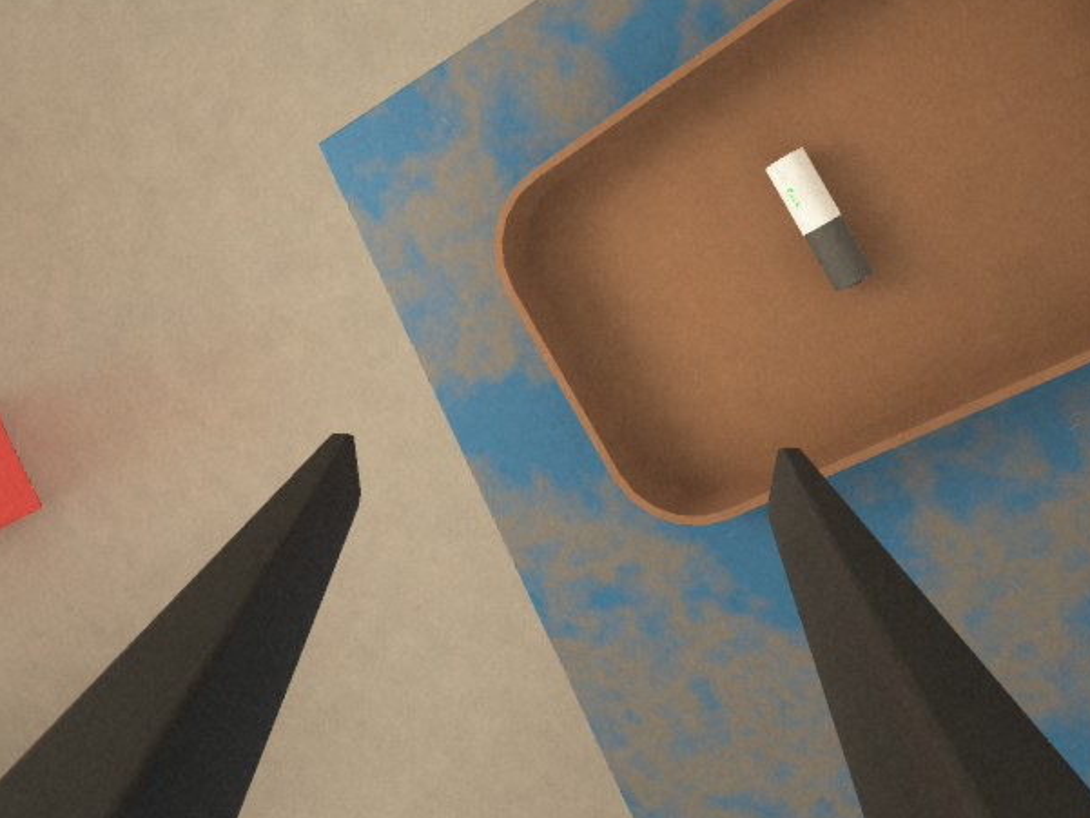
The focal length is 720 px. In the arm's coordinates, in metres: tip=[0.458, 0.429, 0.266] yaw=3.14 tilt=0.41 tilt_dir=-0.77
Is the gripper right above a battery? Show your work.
Battery: at (818, 220)
Where the gripper would land: (730, 296)
Offset right in the picture ≈ 0.038 m
Offset up in the picture ≈ 0.038 m
Picture right, in the arm's axes = (cos(yaw), sin(yaw)) = (cos(3.14), sin(3.14)) = (-1.000, 0.002)
Picture up, in the arm's axes = (-sin(yaw), cos(yaw)) = (-0.002, -1.000)
Move = offset right × picture right + offset up × picture up = 0.038 × (-1.000, 0.002) + 0.038 × (-0.002, -1.000) = (-0.038, -0.038) m
Goal = tip + move = (0.458, 0.429) + (-0.038, -0.038) = (0.420, 0.391) m
Length of the move = √((-0.038)² + (-0.038)²) = 0.054 m
Lined up (within 0.02 m)? 0.054 ≥ 0.02, so no
